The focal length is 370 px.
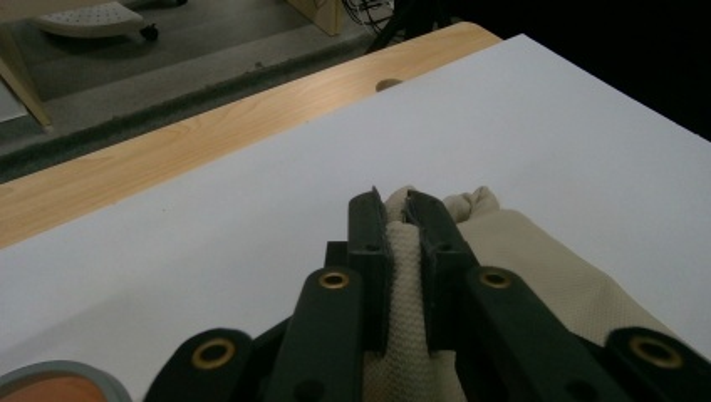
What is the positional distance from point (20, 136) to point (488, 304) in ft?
4.916

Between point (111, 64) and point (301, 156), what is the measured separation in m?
1.413

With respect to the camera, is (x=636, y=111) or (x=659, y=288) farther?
(x=636, y=111)

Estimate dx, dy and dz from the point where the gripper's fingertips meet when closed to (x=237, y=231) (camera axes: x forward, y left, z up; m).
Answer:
(0.196, 0.111, -0.019)

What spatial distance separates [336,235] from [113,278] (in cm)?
17.6

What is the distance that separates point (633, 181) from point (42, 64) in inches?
71.09

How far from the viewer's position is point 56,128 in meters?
1.158

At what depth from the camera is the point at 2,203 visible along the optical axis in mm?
329

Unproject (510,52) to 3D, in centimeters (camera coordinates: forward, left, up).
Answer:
(52.8, -22.5, 21.7)

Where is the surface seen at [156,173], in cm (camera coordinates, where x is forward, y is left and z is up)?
(36.5, 20.1, 2.8)

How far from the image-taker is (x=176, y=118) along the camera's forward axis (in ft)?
4.055

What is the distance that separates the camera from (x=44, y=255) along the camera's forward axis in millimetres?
282

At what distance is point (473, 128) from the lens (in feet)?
1.377

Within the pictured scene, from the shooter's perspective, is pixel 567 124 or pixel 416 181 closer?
pixel 416 181

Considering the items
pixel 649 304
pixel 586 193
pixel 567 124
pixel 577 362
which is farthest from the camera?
pixel 567 124

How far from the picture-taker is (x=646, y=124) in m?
0.452

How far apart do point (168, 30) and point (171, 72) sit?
305 millimetres

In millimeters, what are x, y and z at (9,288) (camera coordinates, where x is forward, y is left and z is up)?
(264, 253, -64)

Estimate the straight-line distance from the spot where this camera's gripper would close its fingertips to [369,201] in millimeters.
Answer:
9

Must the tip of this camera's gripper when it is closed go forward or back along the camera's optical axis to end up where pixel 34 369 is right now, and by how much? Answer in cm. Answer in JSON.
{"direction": "forward", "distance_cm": 4.5}

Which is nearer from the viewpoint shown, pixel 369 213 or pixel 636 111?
pixel 369 213

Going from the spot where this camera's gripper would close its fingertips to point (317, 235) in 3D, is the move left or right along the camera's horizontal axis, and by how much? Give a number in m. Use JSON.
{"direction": "left", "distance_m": 0.043}

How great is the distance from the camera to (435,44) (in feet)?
1.843

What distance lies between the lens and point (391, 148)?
387mm

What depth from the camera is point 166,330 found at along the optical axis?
0.844 feet

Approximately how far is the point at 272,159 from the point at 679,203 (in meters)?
0.423

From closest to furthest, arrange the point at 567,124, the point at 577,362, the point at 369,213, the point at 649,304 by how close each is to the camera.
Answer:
the point at 577,362 < the point at 369,213 < the point at 649,304 < the point at 567,124
